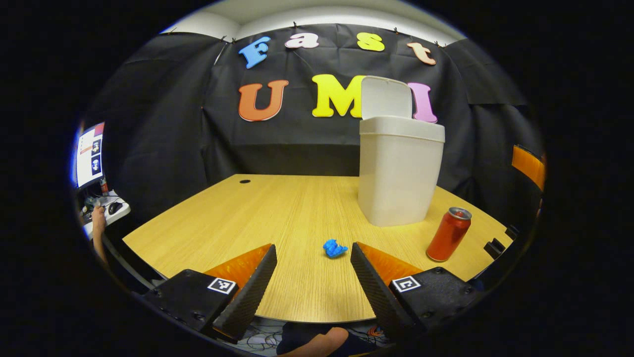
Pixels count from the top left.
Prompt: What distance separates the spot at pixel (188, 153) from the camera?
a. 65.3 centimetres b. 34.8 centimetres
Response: a

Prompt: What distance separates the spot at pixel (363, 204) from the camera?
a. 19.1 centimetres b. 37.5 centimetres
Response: b

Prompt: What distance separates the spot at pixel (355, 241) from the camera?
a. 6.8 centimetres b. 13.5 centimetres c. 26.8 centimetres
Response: c

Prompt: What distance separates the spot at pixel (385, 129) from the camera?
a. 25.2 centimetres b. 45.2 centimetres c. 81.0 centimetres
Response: a

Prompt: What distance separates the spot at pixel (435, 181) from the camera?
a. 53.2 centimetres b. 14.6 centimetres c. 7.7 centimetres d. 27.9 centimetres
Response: d

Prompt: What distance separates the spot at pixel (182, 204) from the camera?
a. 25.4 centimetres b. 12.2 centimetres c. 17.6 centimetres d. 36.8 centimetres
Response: d

